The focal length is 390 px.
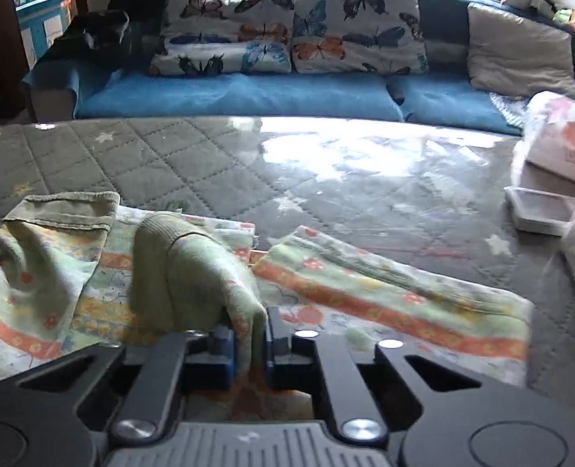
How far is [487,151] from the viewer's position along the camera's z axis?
0.35 meters

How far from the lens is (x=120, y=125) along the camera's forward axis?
1.272ft

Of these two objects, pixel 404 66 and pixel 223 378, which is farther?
pixel 404 66

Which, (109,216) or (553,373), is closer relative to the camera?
(553,373)

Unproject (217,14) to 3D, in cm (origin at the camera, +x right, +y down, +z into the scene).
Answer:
(-28.4, -94.5, 146.1)

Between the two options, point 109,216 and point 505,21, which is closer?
point 109,216

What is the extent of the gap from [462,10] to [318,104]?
977 mm

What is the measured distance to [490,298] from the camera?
201mm

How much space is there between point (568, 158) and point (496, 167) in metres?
0.09

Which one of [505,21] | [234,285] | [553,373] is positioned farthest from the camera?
[505,21]

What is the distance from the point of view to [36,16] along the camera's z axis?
7.437 ft

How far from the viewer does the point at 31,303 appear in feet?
0.66

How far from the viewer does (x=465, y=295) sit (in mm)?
209

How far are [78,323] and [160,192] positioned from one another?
0.423 ft

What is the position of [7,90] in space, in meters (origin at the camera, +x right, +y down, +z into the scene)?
(-1.829, -0.949, 1.943)

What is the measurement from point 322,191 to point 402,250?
80 mm

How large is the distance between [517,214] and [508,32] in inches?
65.30

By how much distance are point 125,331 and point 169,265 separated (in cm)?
6.5

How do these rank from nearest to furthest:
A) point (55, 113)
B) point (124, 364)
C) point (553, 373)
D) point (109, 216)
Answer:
point (124, 364) < point (553, 373) < point (109, 216) < point (55, 113)

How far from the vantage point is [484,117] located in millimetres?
1197

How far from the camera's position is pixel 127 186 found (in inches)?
11.73

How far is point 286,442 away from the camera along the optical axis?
0.06 metres

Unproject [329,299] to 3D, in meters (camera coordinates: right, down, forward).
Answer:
(0.023, 0.036, 0.211)
